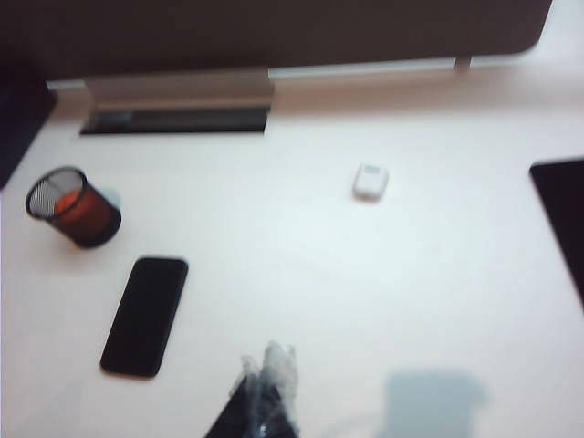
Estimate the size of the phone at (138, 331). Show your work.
Physical size ≈ 15.5 cm
Edge pixels: (127, 374), (160, 258)
Apparent size = √((160 - 127)² + (374 - 258)²) = 121 px
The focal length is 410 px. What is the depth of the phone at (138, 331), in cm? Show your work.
Distance from the camera = focal length · physical size / apparent size = 410 · 15.5 / 121 = 52.5 cm
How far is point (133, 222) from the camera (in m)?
0.65
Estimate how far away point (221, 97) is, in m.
0.76
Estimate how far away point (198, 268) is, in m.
0.58
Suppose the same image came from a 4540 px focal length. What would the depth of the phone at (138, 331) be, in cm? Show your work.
Distance from the camera = focal length · physical size / apparent size = 4540 · 15.5 / 121 = 581.6 cm
